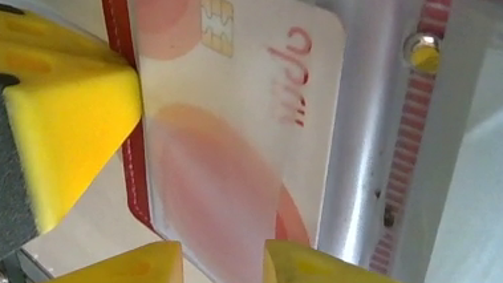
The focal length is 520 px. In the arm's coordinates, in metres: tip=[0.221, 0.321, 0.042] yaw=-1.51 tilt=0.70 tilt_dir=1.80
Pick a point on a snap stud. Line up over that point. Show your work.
Snap stud: at (421, 51)
Spot straight below the gripper: (289, 200)
Gap right in the picture: about 0.019 m
Gap up in the picture: about 0.041 m
Picture right, in the arm's axes = (cos(yaw), sin(yaw)) = (cos(-1.51), sin(-1.51)) = (0.061, -0.998)
Picture up, in the arm's axes = (-sin(yaw), cos(yaw)) = (0.998, 0.061)
Move = gap right * picture right + gap up * picture up = 0.019 * (0.061, -0.998) + 0.041 * (0.998, 0.061) = (0.042, -0.016) m
Goal = tip + move = (0.221, 0.321) + (0.042, -0.016) = (0.263, 0.305) m
Length of the move = sqrt(0.042^2 + (-0.016)^2) = 0.045 m
Lined up to begin with (within 0.02 m)? 0.045 >= 0.02, so no
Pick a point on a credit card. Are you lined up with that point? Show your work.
Credit card: at (232, 93)
Spot straight below the gripper: (289, 200)
Gap right in the picture: about -0.016 m
Gap up in the picture: about 0.018 m
Picture right, in the arm's axes = (cos(yaw), sin(yaw)) = (cos(-1.51), sin(-1.51)) = (0.061, -0.998)
Picture up, in the arm's axes = (-sin(yaw), cos(yaw)) = (0.998, 0.061)
Move = gap right * picture right + gap up * picture up = -0.016 * (0.061, -0.998) + 0.018 * (0.998, 0.061) = (0.017, 0.017) m
Goal = tip + move = (0.221, 0.321) + (0.017, 0.017) = (0.238, 0.338) m
Length of the move = sqrt(0.017^2 + 0.017^2) = 0.024 m
Lined up (within 0.02 m)? 0.024 >= 0.02, so no
